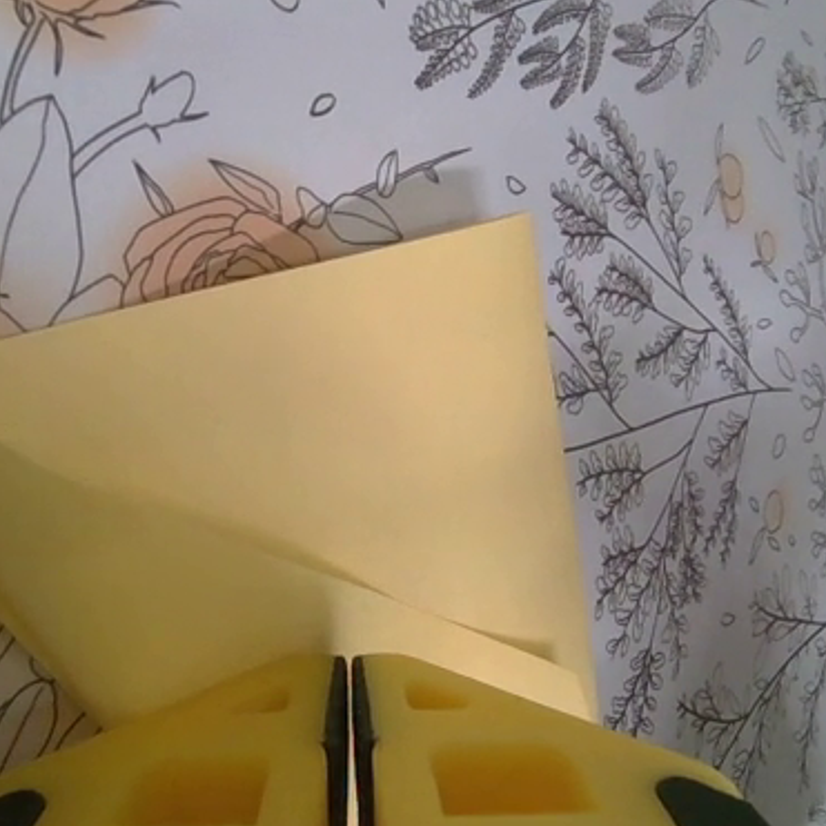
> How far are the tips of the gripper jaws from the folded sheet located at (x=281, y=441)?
2.8cm
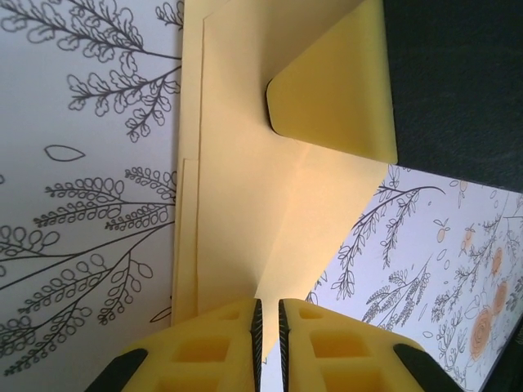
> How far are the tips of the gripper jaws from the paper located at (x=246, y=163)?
4.4cm
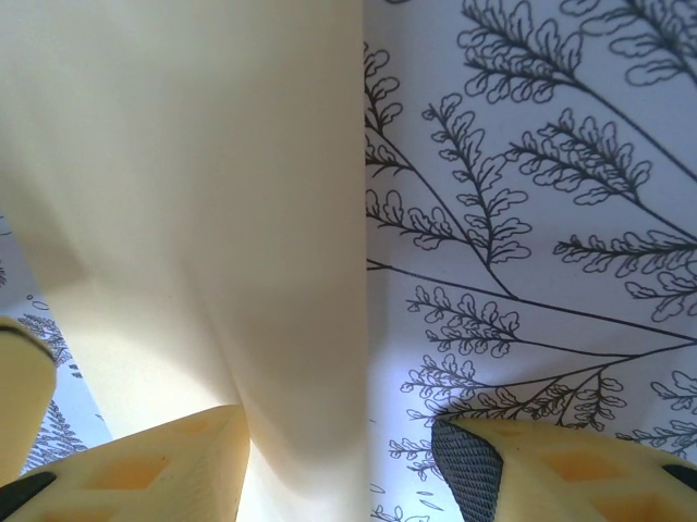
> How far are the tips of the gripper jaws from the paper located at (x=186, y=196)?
5.9cm
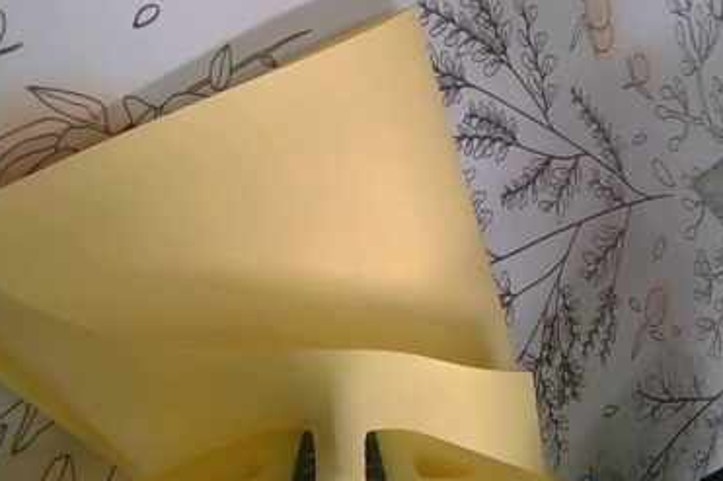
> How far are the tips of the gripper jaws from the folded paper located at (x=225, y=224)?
3.3cm
